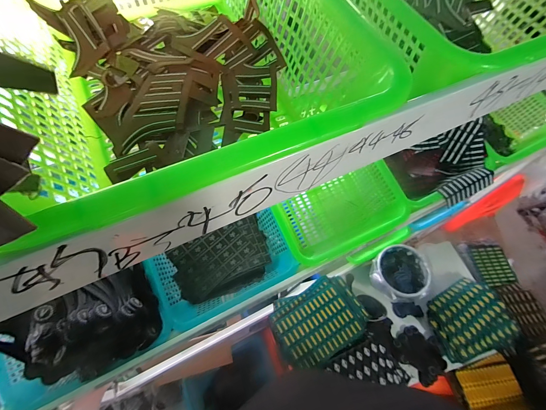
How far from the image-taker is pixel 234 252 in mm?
598

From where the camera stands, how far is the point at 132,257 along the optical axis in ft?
0.53

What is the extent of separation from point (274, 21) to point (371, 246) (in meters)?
0.85

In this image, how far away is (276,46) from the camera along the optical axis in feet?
0.96

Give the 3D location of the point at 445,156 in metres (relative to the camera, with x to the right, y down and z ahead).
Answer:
(0.454, -0.126, 0.676)

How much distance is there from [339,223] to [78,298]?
1.854ft

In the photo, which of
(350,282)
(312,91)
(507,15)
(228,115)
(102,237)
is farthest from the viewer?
(350,282)

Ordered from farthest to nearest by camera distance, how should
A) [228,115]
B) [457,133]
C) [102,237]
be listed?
[457,133]
[228,115]
[102,237]

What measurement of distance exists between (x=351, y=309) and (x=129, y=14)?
0.75 m

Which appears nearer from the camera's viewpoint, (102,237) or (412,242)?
(102,237)

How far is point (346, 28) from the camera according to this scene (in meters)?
0.21

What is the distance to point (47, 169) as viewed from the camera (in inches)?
7.31

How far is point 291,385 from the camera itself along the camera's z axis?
0.966ft

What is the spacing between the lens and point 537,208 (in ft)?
5.20

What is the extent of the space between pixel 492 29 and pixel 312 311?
65.4 centimetres

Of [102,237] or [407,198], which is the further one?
[407,198]

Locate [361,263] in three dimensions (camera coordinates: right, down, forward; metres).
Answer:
(0.312, 0.208, 0.913)

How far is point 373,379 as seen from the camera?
0.65 m

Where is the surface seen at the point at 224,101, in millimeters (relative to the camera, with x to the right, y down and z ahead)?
(-56, -120, 299)

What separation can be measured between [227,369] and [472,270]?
1064 millimetres

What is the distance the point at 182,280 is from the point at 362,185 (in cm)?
49.5

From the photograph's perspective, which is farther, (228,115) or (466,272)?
(466,272)

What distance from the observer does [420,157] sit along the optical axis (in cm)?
66.7
